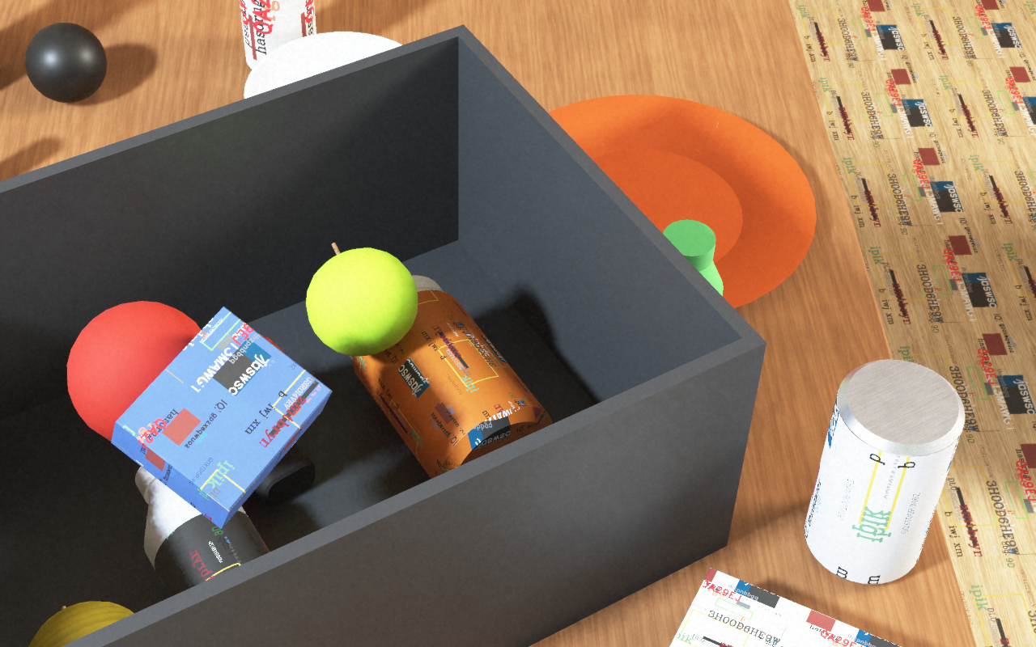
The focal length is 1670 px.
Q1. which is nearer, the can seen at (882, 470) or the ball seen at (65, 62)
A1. The can

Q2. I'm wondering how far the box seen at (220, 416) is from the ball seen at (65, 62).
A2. Approximately 17.9 inches

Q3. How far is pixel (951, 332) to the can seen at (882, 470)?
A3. Approximately 58.1 inches

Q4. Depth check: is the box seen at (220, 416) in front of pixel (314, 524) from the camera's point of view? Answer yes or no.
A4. Yes

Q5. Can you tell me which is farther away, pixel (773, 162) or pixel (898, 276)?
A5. Pixel (898, 276)

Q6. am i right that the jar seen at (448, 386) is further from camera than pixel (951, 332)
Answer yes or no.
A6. No

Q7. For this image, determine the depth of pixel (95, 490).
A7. Approximately 37.9 inches

